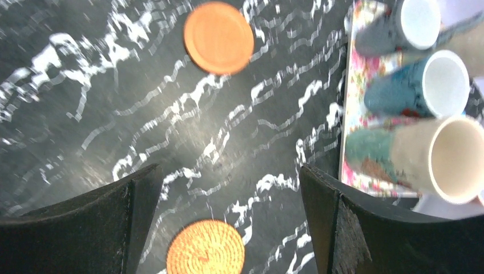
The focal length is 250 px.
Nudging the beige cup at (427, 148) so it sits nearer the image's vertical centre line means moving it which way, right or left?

left

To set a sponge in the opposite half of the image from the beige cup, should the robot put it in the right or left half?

left

